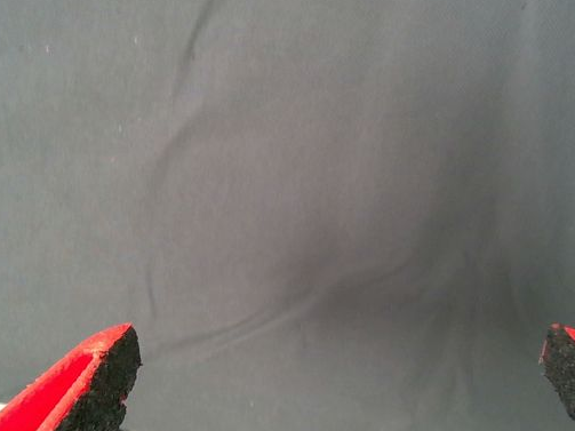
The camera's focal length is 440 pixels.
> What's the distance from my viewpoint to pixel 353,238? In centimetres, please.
19.7 centimetres
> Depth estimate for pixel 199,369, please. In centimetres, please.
22.6 centimetres
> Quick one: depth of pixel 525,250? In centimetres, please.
19.3 centimetres
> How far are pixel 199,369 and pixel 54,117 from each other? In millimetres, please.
137 millimetres
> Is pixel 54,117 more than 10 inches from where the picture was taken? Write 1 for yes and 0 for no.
0
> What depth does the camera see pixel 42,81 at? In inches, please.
7.4 inches
